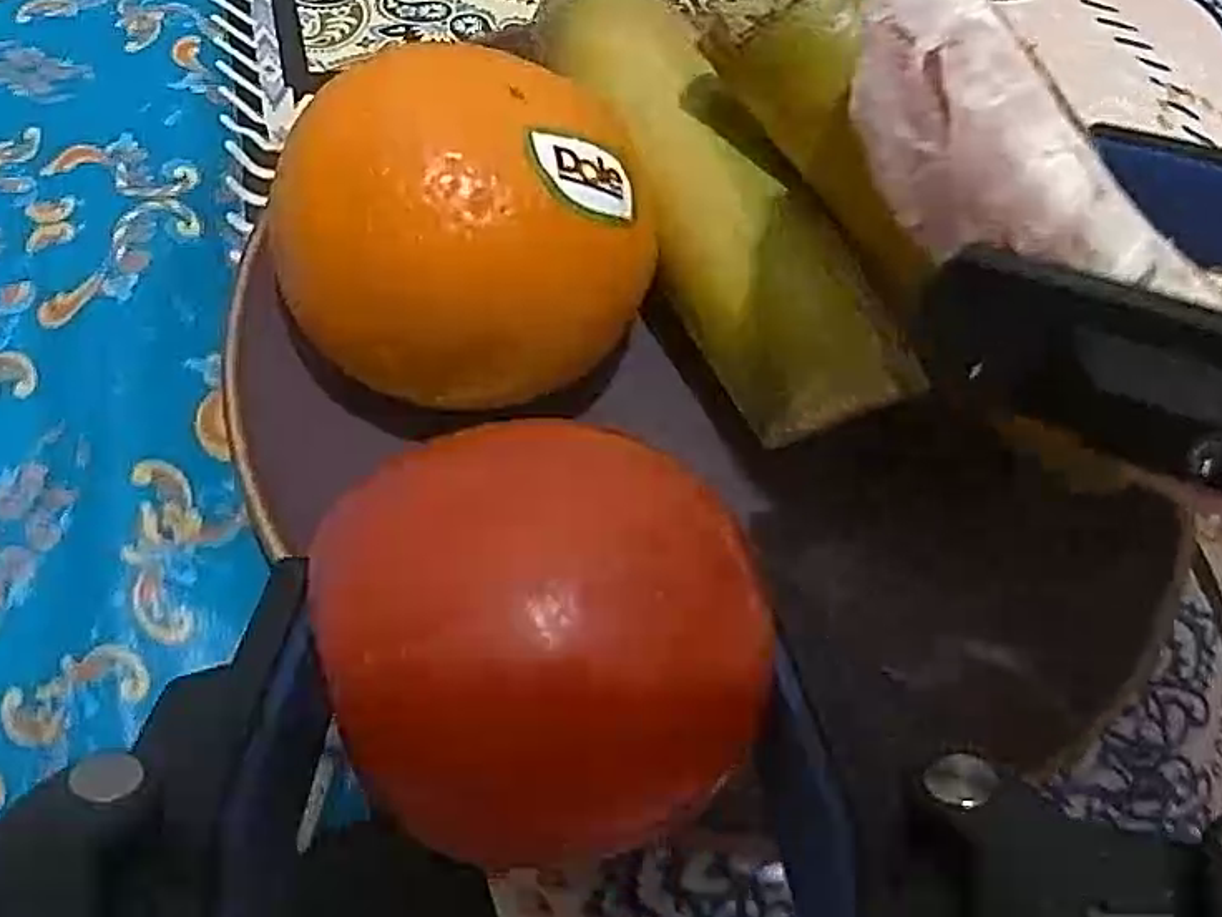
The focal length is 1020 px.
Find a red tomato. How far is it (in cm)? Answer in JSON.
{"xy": [540, 613], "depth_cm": 8.8}
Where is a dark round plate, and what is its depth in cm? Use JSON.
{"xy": [973, 605], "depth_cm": 17.3}
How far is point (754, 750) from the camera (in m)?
0.098
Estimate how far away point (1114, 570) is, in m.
0.170
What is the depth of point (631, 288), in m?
0.164
